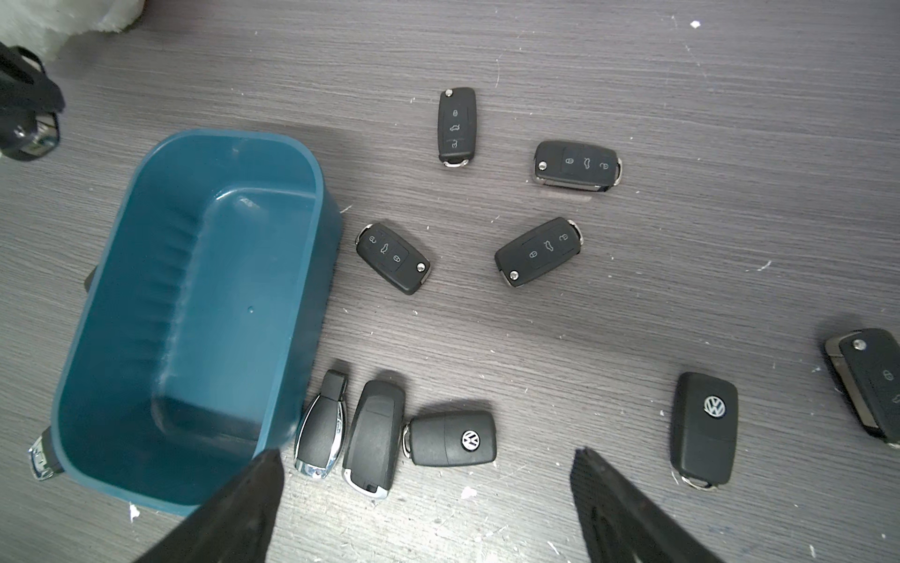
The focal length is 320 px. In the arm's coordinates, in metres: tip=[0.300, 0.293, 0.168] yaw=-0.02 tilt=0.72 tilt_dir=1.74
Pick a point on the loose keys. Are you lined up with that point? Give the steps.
Loose keys: at (452, 439)
Spot straight below the gripper: (473, 406)
Gap right in the image ≈ -0.016 m
Gap up in the image ≈ -0.020 m
Image right, in the arm's axes = (cos(yaw), sin(yaw)) = (cos(-0.02), sin(-0.02)) = (1.000, -0.020)
Image up, in the arm's axes = (-sin(yaw), cos(yaw)) = (0.020, 1.000)
Move = gap right * image right + gap up * image up = -0.016 * (1.000, -0.020) + (-0.020) * (0.020, 1.000) = (-0.016, -0.020) m
Goal = tip + move = (0.300, 0.293) + (-0.016, -0.020) = (0.284, 0.273) m
Distance to move = sqrt((-0.016)^2 + (-0.020)^2) = 0.026 m
Lined up (within 0.02 m)? 0.026 >= 0.02, so no
